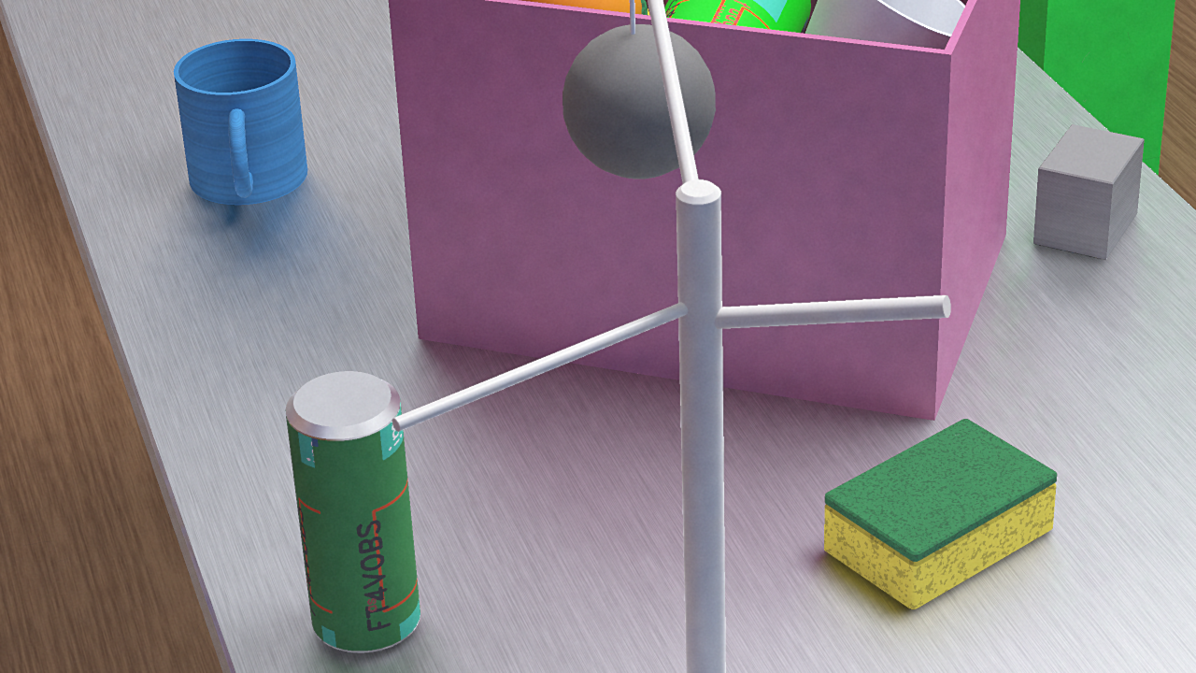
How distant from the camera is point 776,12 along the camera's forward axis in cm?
140.4

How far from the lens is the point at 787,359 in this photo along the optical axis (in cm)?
138.5

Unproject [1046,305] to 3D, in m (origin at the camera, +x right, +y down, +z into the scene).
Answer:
(0.258, -0.018, 1.466)

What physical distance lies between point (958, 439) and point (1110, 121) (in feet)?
4.975

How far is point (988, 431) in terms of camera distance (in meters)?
1.303

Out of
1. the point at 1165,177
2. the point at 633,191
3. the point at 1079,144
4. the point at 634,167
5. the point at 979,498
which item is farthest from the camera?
the point at 1165,177

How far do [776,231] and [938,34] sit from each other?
0.133 metres

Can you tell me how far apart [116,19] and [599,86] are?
0.828 meters

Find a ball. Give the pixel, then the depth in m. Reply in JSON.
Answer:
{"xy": [634, 102], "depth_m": 1.075}

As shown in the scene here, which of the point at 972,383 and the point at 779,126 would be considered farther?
the point at 972,383

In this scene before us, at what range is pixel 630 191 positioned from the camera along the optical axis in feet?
4.458

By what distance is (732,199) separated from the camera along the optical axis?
4.399 ft

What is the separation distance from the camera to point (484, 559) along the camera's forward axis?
1.288m

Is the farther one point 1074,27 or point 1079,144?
point 1074,27

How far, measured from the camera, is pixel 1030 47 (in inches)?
106.08

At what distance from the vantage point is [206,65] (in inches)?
63.53

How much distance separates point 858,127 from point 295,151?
0.444 metres

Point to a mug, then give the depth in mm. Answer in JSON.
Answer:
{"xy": [241, 126], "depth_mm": 1542}

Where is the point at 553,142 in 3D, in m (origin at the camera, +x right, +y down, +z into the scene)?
(-0.024, -0.103, 1.358)
